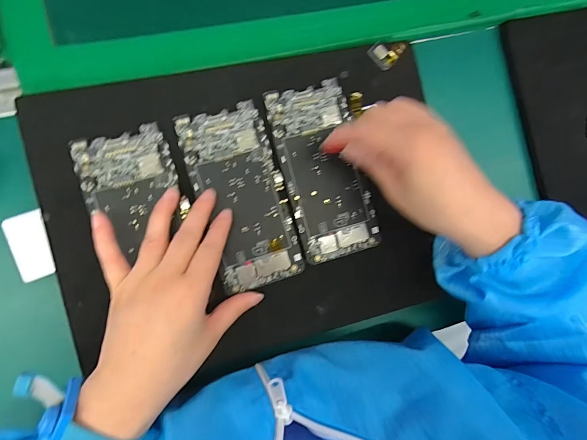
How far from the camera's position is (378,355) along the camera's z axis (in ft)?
0.844

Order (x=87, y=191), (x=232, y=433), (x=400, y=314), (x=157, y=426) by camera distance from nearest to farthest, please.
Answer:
(x=232, y=433) → (x=157, y=426) → (x=87, y=191) → (x=400, y=314)

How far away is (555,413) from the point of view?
21.6 centimetres

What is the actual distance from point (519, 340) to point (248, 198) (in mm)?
250

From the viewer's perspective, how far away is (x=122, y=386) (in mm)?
215

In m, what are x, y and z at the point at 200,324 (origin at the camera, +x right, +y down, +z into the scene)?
(-0.068, 0.075, 0.244)

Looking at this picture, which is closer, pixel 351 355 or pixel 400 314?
pixel 351 355

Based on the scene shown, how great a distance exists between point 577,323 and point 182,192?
1.066 feet

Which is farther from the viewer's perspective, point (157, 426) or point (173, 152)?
point (173, 152)

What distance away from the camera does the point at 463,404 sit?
0.207 metres

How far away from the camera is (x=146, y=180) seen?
27.8 centimetres

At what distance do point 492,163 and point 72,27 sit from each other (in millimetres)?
462

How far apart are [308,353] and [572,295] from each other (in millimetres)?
202

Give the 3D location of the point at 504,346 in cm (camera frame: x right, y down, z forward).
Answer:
(17.4, 10.4, 27.9)

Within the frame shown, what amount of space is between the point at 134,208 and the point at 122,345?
10.8 cm

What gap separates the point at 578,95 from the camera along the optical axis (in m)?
0.388

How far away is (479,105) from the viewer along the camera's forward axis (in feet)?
1.340

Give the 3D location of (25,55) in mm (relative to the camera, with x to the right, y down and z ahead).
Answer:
(-225, -138, 283)

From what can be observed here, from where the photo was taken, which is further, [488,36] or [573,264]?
[488,36]

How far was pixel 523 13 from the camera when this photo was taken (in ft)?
1.211

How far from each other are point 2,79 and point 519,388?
1.647 ft

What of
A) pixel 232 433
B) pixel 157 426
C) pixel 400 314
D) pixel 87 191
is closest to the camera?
pixel 232 433

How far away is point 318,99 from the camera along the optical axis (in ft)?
1.002
